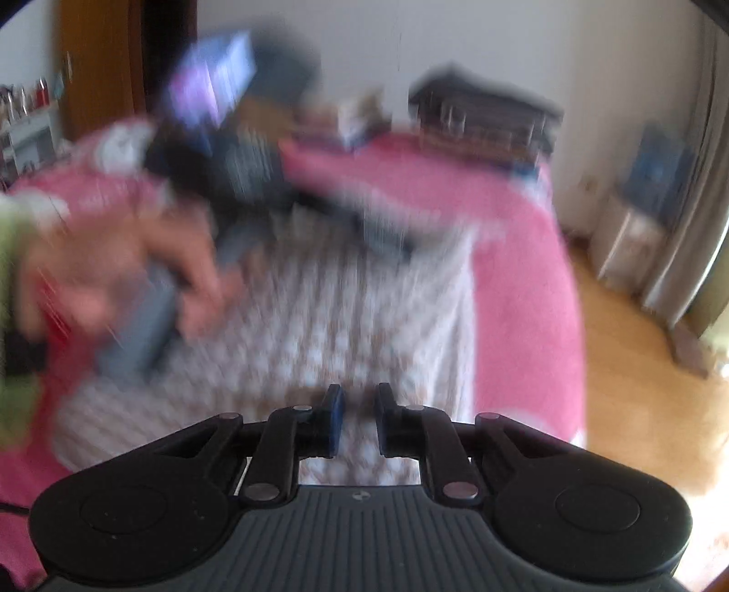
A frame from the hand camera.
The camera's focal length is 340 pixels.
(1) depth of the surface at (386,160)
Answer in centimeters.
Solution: approx. 53.9 centimeters
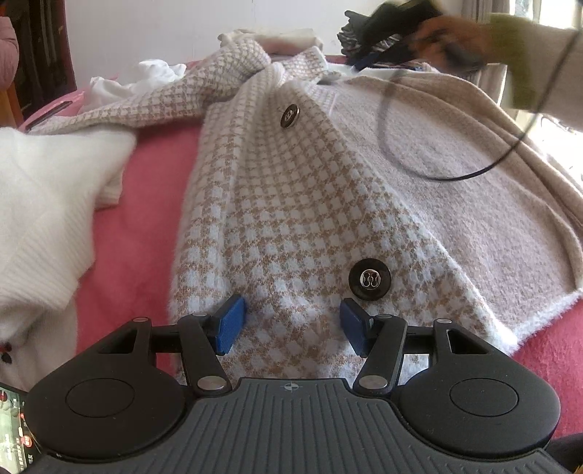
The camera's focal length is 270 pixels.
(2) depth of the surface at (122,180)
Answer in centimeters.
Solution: approx. 22.9 centimeters
